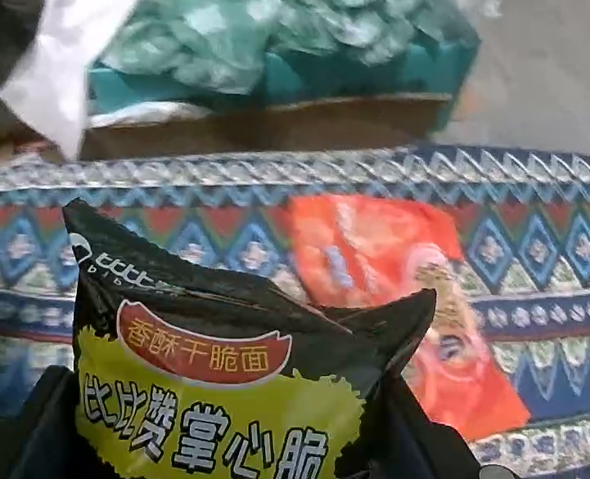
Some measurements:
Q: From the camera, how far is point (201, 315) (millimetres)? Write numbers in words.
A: ninety-one millimetres
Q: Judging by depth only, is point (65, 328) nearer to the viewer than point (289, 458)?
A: no
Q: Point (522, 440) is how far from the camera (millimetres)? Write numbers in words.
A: two hundred forty-five millimetres
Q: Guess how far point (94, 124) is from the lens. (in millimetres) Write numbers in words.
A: four hundred five millimetres
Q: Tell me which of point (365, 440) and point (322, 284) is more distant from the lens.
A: point (322, 284)
